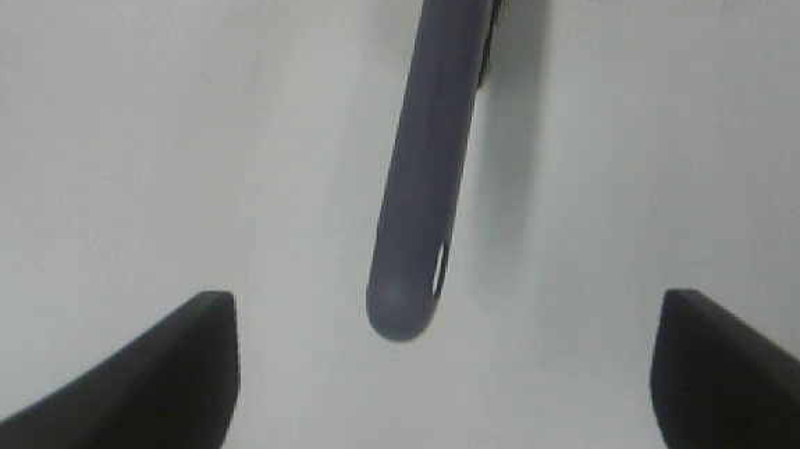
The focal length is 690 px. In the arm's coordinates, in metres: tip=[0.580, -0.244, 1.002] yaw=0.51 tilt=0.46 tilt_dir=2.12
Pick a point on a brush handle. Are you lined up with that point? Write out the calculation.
Brush handle: pixel (409, 260)
Where the gripper would land: (443, 277)
Error right in the picture ≈ -0.012 m
Error up in the picture ≈ 0.007 m
Picture right, in the arm's axes = (cos(yaw), sin(yaw)) = (cos(0.51), sin(0.51)) = (0.873, 0.488)
Picture up, in the arm's axes = (-sin(yaw), cos(yaw)) = (-0.488, 0.873)
Move = error right × picture right + error up × picture up = -0.012 × (0.873, 0.488) + 0.007 × (-0.488, 0.873) = (-0.014, 0.000) m
Target = tip + move = (0.580, -0.244) + (-0.014, 0.000) = (0.566, -0.244) m
Distance to move = √((-0.014)² + 0.000²) = 0.014 m
Lined up (within 0.02 m)? 0.014 < 0.02, so yes
